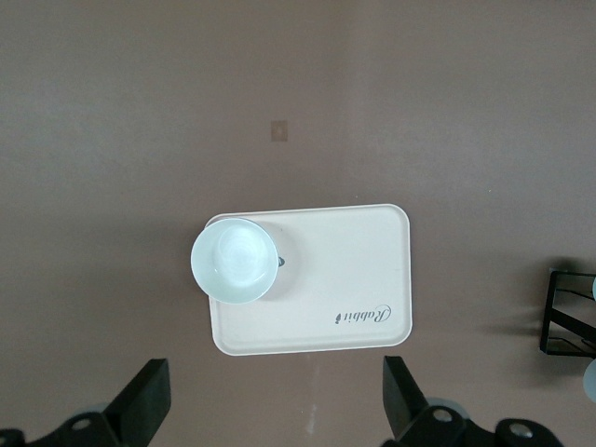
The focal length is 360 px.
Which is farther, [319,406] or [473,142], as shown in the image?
[319,406]

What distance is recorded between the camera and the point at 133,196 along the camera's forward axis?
1.764 feet

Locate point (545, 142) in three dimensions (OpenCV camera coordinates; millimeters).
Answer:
(361, -125, 528)

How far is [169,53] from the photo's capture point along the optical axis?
51.5 cm

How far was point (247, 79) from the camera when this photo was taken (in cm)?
51.9

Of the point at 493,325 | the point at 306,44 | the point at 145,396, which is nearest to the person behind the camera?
the point at 145,396

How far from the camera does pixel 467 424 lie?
10.2 centimetres

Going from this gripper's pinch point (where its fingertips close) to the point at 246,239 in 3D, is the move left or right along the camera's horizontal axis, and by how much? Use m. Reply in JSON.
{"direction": "left", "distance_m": 0.069}

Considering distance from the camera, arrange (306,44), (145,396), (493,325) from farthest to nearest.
1. (493,325)
2. (306,44)
3. (145,396)

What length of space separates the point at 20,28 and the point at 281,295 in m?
0.538

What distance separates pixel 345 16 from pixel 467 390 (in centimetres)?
59.9

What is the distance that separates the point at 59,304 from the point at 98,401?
0.170 meters

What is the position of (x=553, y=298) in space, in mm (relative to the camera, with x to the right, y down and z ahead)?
(385, 108, 545)

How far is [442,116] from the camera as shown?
0.524m

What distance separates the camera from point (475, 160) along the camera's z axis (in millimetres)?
531

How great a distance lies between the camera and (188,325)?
56.0 cm

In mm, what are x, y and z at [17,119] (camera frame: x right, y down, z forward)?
(-417, -159, 526)

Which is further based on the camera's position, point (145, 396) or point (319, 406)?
point (319, 406)

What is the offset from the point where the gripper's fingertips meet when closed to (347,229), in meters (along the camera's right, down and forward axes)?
(0.080, -0.059, 0.376)

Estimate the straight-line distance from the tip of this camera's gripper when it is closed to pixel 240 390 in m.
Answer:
0.460

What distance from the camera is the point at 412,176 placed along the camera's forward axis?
53.4cm

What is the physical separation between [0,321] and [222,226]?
1.292 feet

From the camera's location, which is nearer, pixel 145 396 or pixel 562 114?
pixel 145 396

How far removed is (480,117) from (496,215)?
0.482 feet

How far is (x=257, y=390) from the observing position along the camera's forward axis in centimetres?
57.1

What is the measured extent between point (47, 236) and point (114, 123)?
0.201 m

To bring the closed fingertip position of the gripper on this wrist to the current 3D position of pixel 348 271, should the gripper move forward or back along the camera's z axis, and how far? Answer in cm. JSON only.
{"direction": "forward", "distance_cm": 38.3}
